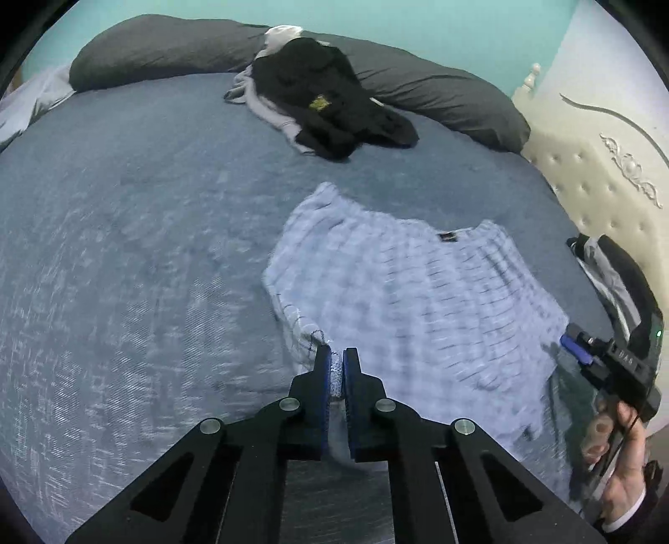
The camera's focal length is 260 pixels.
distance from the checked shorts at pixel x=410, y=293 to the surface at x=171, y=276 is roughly 7.7 inches
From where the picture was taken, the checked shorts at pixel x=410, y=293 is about 8.5 inches away.
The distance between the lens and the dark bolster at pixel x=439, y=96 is 25.4 inches.
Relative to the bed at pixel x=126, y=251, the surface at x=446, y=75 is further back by 18.9 inches.
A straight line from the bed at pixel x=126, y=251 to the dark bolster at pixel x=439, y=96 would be 36.9 inches long.
